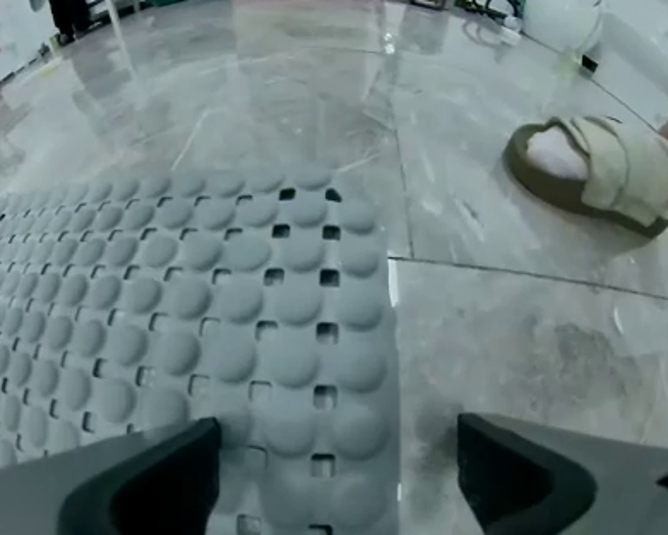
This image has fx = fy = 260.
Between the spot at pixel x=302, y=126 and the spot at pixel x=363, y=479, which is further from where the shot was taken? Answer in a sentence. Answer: I think the spot at pixel x=302, y=126.
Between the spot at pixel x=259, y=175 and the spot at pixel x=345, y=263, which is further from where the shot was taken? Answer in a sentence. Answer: I think the spot at pixel x=259, y=175.
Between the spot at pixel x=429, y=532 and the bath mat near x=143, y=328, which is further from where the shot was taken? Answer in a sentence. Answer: I think the bath mat near x=143, y=328.
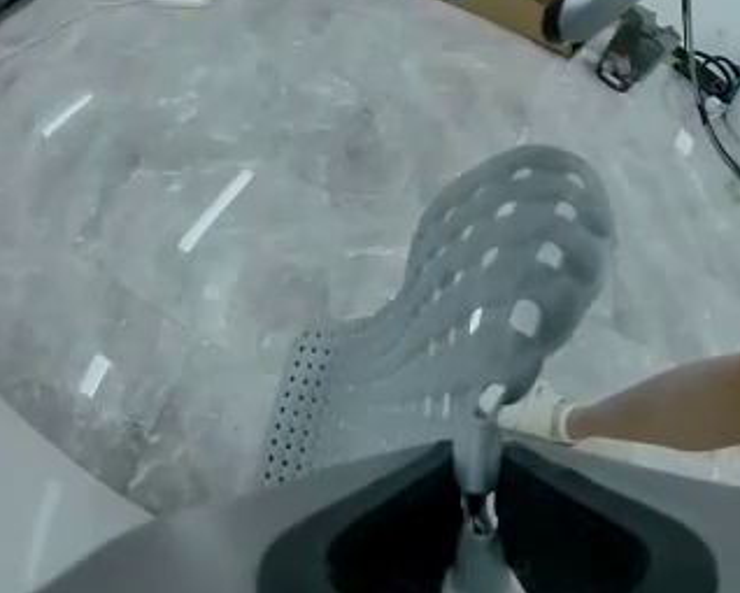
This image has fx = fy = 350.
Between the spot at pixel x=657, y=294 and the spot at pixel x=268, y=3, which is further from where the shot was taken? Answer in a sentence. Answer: I think the spot at pixel x=268, y=3.
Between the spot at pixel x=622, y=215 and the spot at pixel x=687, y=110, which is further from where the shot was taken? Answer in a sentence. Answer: I think the spot at pixel x=687, y=110.
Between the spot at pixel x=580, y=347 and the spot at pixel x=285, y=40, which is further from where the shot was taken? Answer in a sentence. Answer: I think the spot at pixel x=285, y=40.
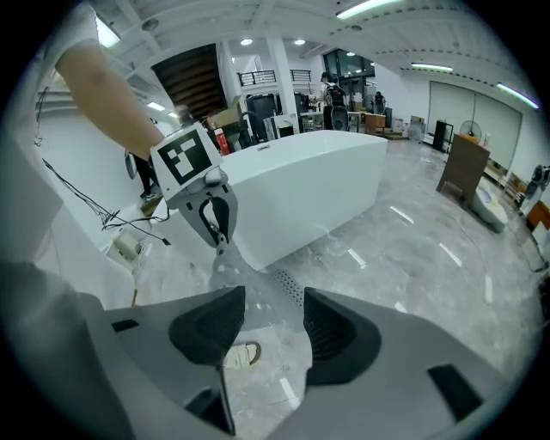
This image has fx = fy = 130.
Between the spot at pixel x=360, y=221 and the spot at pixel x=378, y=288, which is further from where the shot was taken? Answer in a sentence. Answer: I think the spot at pixel x=360, y=221.
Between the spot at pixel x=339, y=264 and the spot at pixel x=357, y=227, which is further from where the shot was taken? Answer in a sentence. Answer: I think the spot at pixel x=357, y=227.
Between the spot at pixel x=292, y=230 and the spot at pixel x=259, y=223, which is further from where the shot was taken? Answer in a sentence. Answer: I think the spot at pixel x=292, y=230.
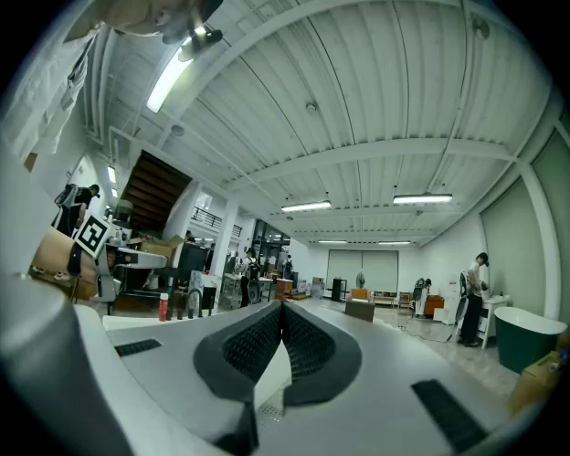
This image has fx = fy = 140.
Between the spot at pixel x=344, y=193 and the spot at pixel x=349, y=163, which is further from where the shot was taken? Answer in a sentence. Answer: I think the spot at pixel x=344, y=193.
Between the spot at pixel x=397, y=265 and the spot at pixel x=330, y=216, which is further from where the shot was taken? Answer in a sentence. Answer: I think the spot at pixel x=397, y=265.
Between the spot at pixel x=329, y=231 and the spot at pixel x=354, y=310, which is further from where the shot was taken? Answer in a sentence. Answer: I think the spot at pixel x=329, y=231.
